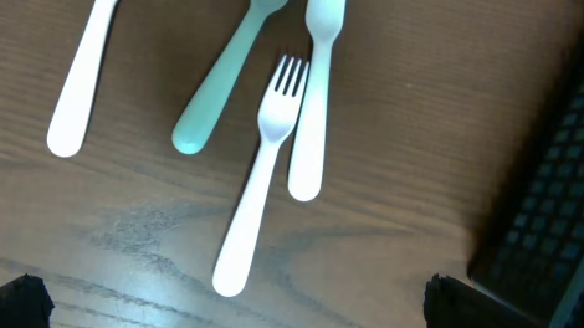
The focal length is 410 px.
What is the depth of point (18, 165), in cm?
25.9
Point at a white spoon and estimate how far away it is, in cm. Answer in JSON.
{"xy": [68, 129], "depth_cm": 25.9}
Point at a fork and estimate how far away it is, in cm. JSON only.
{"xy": [277, 113], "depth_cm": 26.6}
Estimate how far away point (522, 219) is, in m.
0.260
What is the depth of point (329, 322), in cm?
27.4
